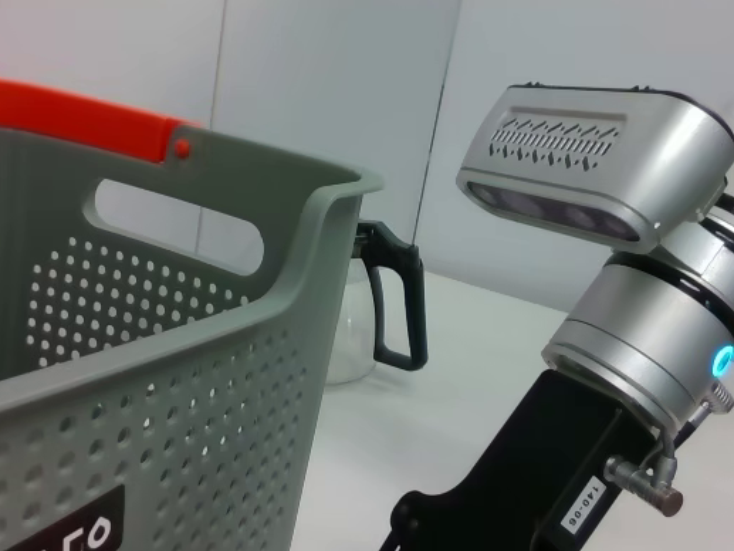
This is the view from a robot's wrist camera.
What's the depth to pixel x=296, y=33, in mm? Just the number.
713
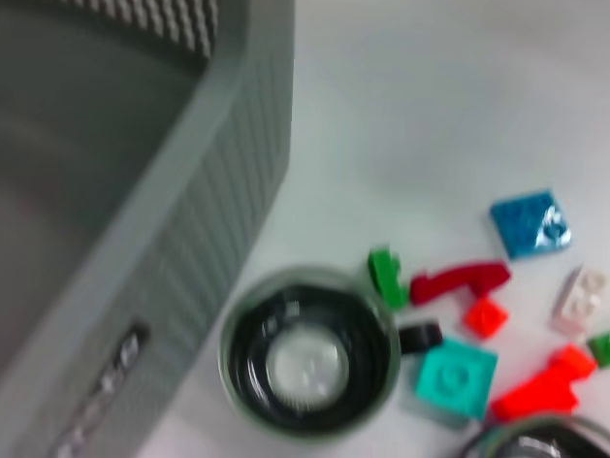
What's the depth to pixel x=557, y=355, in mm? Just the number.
284
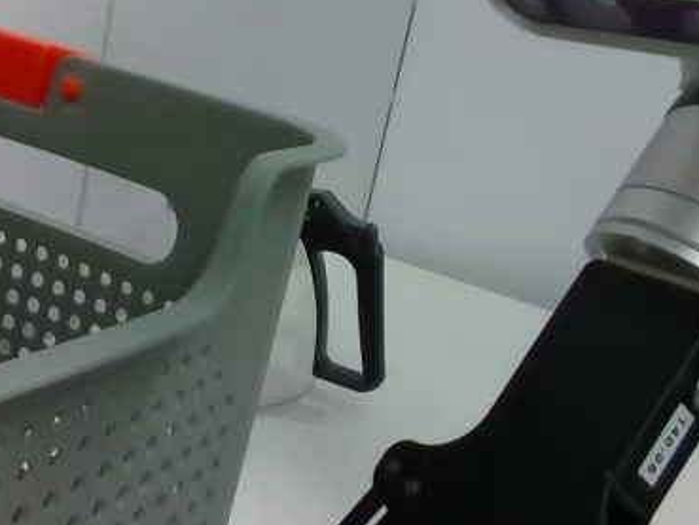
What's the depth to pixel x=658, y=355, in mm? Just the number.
286
